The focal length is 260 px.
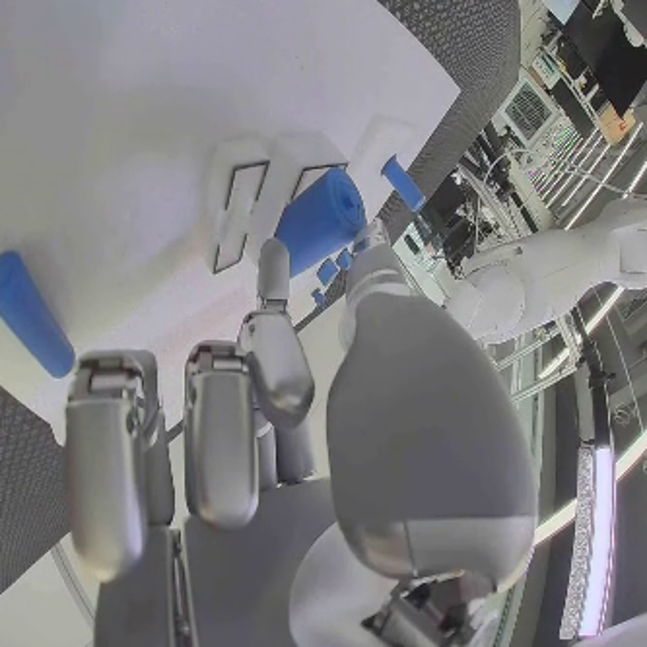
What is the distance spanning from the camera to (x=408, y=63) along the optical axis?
0.441 ft

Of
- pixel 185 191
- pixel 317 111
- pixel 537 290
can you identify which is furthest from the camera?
pixel 537 290

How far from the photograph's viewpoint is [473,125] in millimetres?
379

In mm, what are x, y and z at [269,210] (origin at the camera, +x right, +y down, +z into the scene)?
(-28, -46, 128)

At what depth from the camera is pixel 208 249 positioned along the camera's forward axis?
12.9 centimetres

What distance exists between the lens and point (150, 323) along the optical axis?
0.134m

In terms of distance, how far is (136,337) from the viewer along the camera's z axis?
13.2cm

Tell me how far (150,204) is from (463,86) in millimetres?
322

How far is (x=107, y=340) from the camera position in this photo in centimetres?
11.2

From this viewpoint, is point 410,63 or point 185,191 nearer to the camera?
point 185,191

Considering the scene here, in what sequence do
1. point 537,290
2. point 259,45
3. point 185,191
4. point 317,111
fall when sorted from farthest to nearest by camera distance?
1. point 537,290
2. point 317,111
3. point 185,191
4. point 259,45

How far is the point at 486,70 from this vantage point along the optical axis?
237mm

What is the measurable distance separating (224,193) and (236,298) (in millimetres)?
111

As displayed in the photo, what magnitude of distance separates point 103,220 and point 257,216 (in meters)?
0.073

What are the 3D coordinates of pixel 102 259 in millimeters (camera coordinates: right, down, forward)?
(-88, -21, 80)

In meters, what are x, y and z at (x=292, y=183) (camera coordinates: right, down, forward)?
(-0.015, -0.055, 0.120)

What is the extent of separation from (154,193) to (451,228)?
6.371 feet

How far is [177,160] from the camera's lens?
0.081 m

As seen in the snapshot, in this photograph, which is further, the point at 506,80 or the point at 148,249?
the point at 506,80

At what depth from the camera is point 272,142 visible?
0.364 feet

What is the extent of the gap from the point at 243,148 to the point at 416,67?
13.9 centimetres

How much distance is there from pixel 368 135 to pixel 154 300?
16.5cm
